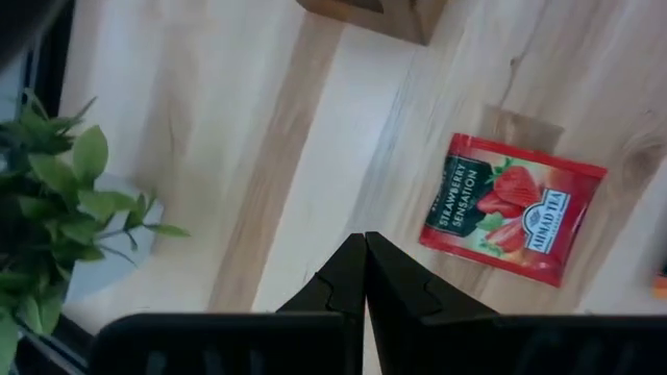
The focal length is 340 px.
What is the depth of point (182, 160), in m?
0.249
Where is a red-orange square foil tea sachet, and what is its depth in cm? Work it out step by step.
Location: (515, 196)
Opposite edges: (494, 266), (529, 151)
Size in the image = sqrt((529 - 494)**2 + (266 - 151)**2) = 120 px
True size ~ 6.4 cm
Distance from the camera = focal length * true size / size in the image = 340 * 6.4 / 120 = 18.1 cm
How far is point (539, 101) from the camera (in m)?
0.171
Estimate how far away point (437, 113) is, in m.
0.188
